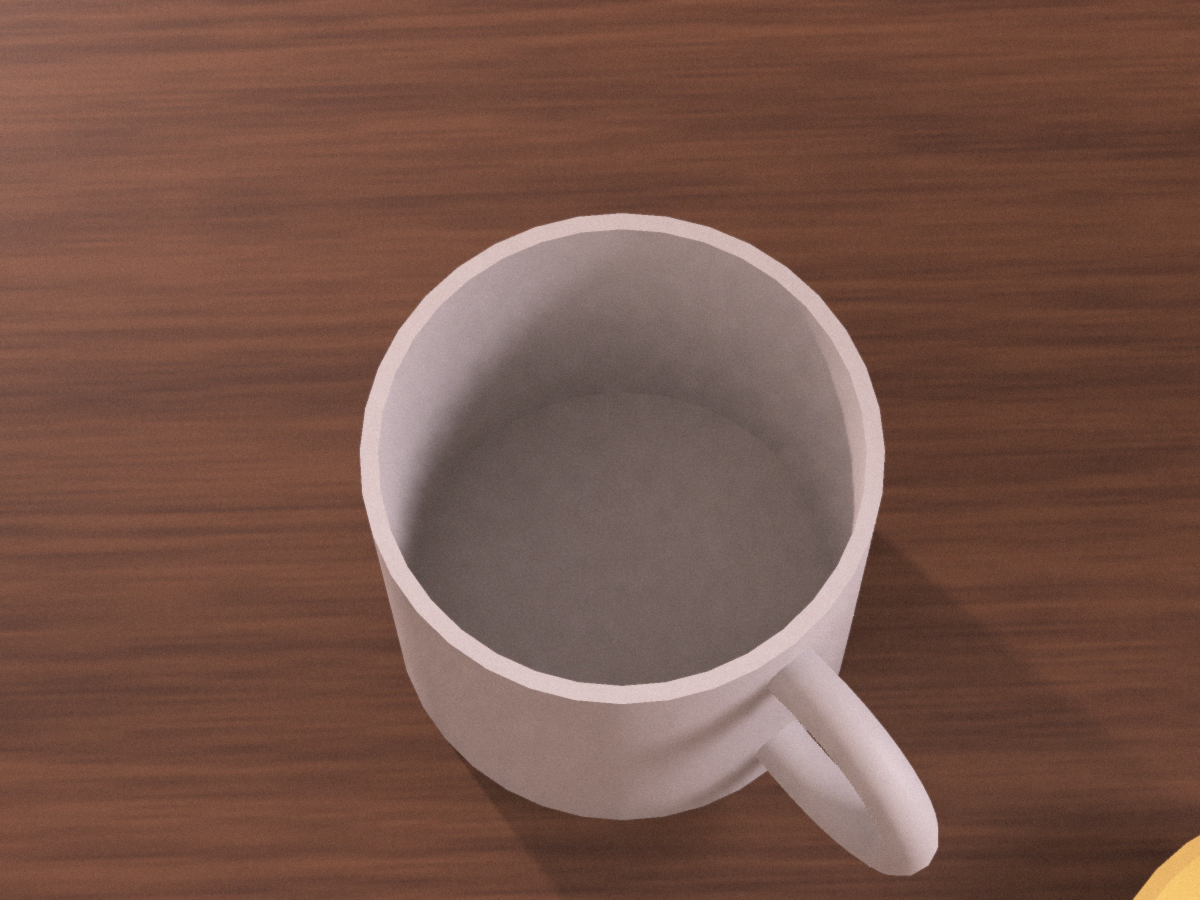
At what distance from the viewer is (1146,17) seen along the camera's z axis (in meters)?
0.592

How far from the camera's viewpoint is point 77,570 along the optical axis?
1.808 feet

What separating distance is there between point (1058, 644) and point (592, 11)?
0.162m

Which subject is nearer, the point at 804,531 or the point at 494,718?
the point at 494,718

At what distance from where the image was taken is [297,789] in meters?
0.535

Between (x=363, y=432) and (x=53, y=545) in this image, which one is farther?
(x=53, y=545)

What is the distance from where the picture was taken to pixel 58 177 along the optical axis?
58.1 cm

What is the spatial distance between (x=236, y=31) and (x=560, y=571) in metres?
0.136

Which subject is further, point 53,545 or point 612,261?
point 53,545

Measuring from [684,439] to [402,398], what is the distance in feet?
0.263

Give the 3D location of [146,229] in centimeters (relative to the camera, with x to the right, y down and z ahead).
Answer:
(-9.1, -4.4, 57.7)

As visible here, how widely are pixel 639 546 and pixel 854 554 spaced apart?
8.6 centimetres

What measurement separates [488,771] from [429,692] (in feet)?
0.077

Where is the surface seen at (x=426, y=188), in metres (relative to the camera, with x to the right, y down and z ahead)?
(-0.035, -0.053, 0.579)

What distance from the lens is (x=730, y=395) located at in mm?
545

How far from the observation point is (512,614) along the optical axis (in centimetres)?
54.3

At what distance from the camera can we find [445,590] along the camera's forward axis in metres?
0.545

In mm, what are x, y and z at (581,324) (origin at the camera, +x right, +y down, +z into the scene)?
(-3, -23, 526)

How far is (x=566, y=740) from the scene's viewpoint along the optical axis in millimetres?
485

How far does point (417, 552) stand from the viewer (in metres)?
0.547

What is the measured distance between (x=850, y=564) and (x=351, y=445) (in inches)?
5.08
